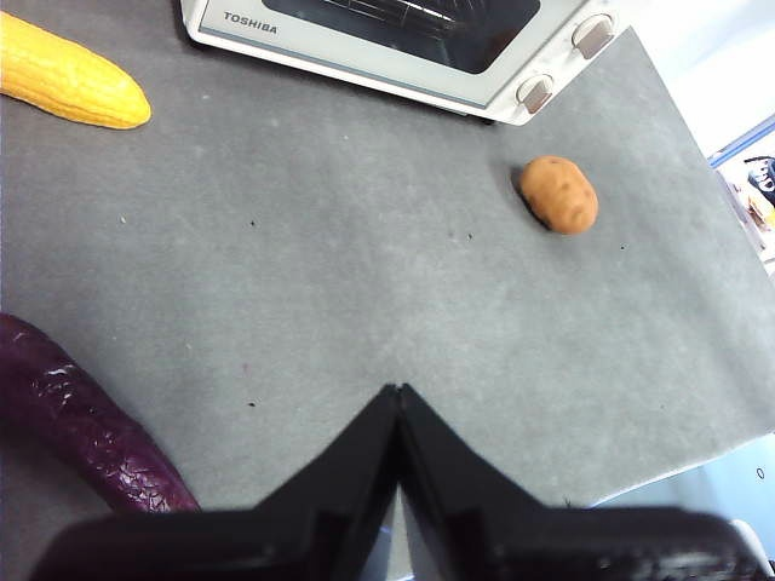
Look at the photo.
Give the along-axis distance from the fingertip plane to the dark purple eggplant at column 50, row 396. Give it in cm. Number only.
11.4
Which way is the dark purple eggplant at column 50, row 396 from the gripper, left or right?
left
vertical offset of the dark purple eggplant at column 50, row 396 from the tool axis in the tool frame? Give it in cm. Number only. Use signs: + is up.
-6.2
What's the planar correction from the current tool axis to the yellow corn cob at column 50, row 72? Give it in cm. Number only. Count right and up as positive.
(-20.9, 7.9)
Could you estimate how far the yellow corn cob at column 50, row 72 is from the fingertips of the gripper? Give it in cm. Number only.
33.6
